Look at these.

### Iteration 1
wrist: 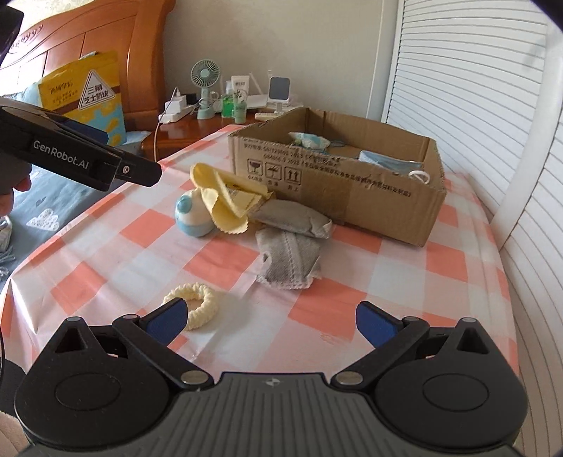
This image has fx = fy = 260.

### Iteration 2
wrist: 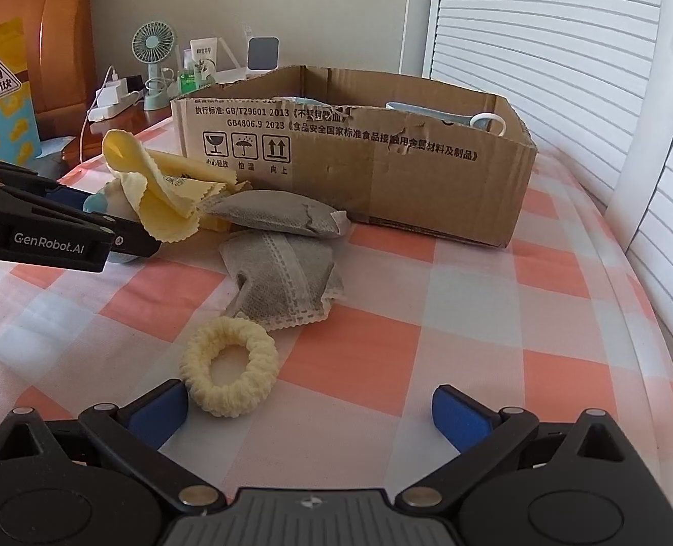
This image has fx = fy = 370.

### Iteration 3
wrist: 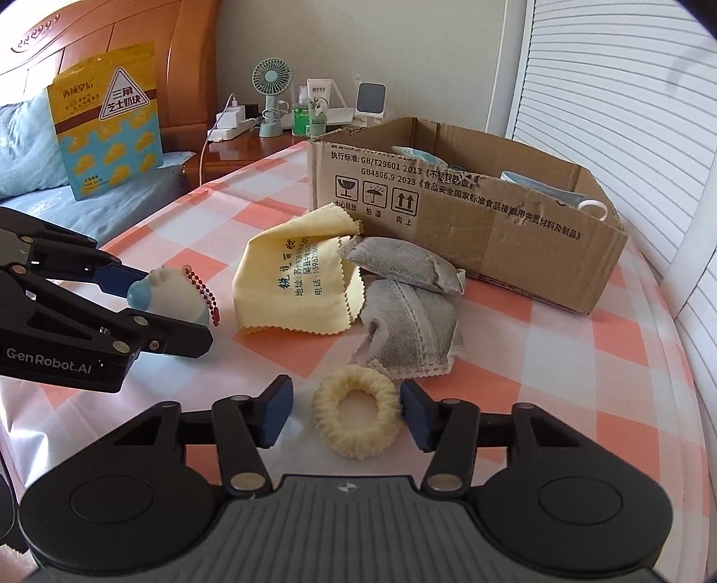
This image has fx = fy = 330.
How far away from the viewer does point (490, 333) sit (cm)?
20.6 cm

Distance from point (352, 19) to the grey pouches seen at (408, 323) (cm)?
96.7 cm

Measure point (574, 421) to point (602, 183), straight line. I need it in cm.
52.5 cm

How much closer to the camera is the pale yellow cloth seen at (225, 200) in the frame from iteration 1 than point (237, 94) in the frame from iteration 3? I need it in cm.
60.8 cm

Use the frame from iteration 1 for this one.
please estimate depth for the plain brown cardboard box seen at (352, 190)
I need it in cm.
26.4 cm

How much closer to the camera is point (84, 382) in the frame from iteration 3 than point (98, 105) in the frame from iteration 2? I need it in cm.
58.8 cm

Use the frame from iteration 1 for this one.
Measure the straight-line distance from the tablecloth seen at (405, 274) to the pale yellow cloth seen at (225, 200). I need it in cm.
19.1 cm

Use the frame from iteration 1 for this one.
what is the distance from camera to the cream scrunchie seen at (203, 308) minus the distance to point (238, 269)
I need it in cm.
-4.9 cm

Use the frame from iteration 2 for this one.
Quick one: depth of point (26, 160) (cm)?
56.1 cm

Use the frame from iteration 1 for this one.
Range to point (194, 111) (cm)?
85.7 cm

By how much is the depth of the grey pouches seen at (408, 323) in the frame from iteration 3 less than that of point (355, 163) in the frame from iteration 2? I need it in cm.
5.8 cm

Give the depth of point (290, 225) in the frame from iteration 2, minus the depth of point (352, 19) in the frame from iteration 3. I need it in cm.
-47.9 cm

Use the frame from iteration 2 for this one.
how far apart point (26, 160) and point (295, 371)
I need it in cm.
78.7 cm

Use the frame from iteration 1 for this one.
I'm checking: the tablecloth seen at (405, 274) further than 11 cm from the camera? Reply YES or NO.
YES

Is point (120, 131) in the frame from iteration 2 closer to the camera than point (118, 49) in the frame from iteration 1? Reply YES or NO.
YES

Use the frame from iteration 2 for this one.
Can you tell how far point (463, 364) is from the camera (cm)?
17.0 cm

